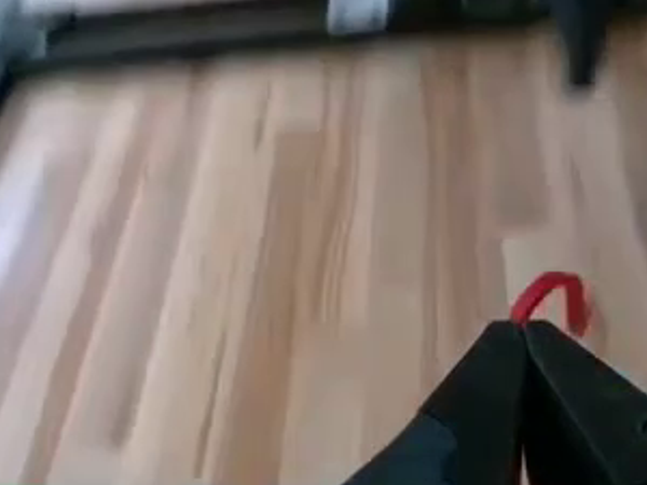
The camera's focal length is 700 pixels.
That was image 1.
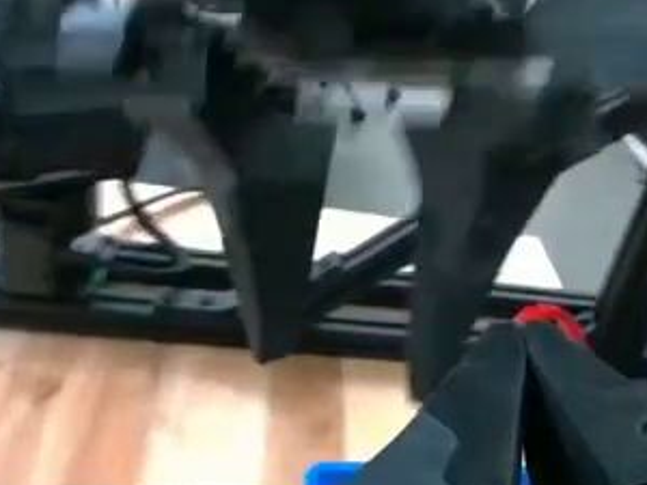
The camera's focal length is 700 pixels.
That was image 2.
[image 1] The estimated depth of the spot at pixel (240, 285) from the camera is 0.480 meters.
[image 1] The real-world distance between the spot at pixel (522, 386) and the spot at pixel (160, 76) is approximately 0.602 meters.
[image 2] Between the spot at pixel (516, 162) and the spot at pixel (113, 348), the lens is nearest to the spot at pixel (516, 162).
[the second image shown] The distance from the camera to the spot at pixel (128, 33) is 0.203 meters.
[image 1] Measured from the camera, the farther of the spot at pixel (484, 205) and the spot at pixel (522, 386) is the spot at pixel (484, 205).
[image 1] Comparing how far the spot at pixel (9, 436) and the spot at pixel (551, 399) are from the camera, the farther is the spot at pixel (9, 436).
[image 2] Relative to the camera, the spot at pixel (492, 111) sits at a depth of 0.143 meters.
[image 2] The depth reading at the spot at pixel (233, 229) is 0.197 meters.
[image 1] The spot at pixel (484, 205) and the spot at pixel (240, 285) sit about 0.171 meters from each other.
